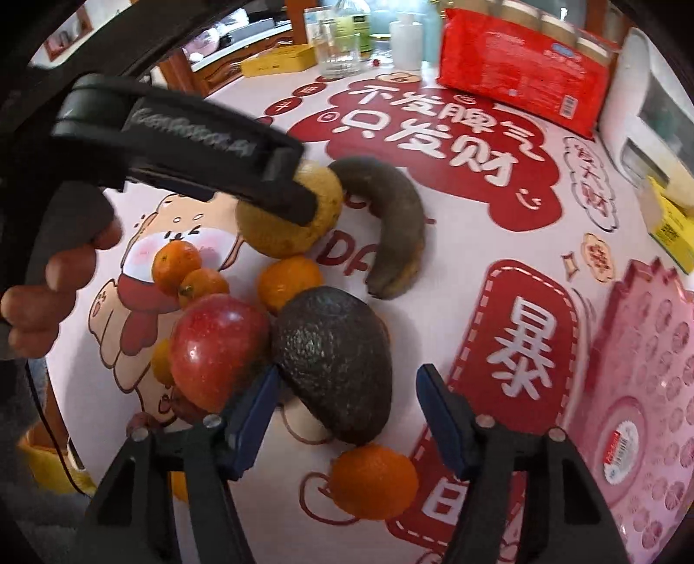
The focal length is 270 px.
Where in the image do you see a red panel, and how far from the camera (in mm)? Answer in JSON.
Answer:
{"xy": [516, 343], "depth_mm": 150}

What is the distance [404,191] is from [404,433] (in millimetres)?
158

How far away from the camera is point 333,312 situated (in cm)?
11.6

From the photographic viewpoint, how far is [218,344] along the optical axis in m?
0.112

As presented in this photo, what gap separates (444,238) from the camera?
0.615 feet

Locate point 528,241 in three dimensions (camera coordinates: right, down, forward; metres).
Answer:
(0.150, -0.047, 0.179)

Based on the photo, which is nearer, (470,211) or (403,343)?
(403,343)

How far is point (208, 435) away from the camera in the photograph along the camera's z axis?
63mm

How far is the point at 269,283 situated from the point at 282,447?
0.328ft

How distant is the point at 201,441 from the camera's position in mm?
60

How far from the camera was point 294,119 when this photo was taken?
28.7 cm

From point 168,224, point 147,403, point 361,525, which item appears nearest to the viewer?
point 361,525

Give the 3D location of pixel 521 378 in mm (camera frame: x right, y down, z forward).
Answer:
(113, 52, 140)

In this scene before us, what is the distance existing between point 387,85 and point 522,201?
0.963ft

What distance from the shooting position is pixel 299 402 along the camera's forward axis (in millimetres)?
152

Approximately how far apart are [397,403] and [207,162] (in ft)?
0.487

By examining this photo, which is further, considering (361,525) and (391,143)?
(391,143)

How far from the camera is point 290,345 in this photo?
112 mm
